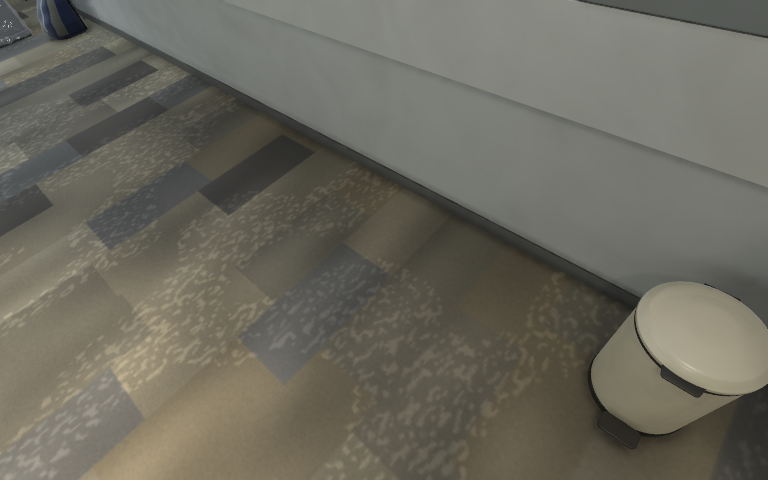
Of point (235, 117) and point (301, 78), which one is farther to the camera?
point (235, 117)

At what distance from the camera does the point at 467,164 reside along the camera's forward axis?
4.407ft

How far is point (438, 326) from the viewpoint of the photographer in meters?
1.275

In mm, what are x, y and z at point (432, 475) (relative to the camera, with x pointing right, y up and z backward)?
(125, -605, -1020)

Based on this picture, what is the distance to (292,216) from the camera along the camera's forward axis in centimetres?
164.2

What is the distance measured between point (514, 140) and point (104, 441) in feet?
4.834

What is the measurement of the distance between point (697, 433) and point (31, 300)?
220.7 centimetres

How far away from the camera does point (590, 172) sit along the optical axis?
1047 millimetres

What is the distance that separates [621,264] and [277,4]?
1457 mm

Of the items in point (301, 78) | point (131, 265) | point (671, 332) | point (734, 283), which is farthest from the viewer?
point (301, 78)

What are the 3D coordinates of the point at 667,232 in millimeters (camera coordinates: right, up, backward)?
(720, 19, -1008)

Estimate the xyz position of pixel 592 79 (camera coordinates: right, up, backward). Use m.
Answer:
(0.457, 0.352, -0.871)

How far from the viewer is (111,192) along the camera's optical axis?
6.074 feet

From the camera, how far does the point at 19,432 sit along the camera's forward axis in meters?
1.193

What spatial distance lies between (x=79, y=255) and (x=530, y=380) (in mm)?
1765

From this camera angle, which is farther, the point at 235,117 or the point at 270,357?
the point at 235,117

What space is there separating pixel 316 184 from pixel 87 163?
1.242 m

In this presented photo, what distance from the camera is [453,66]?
3.600 feet

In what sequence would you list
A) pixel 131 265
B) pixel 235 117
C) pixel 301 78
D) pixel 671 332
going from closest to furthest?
pixel 671 332 < pixel 131 265 < pixel 301 78 < pixel 235 117

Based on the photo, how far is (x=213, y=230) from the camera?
1636mm

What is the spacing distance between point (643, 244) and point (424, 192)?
78.1cm

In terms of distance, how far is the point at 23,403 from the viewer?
124.9 centimetres

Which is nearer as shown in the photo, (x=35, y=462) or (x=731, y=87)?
(x=731, y=87)
